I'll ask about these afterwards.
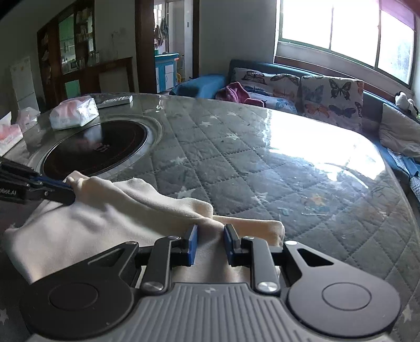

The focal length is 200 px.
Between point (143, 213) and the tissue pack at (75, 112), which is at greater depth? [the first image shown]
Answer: The tissue pack at (75, 112)
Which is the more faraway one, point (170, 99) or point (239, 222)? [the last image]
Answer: Point (170, 99)
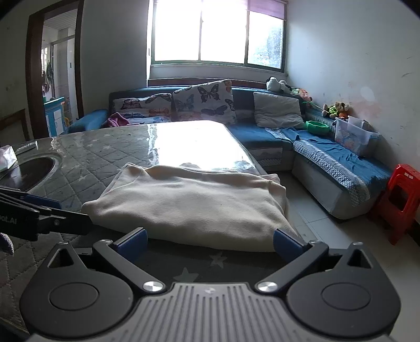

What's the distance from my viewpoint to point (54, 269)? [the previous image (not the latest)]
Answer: ~11.3 cm
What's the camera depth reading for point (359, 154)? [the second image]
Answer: ~139.3 cm
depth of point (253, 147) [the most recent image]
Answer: ~159.2 cm
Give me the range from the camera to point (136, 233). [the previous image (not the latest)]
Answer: ~15.1 cm
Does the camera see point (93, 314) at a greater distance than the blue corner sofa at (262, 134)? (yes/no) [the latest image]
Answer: No
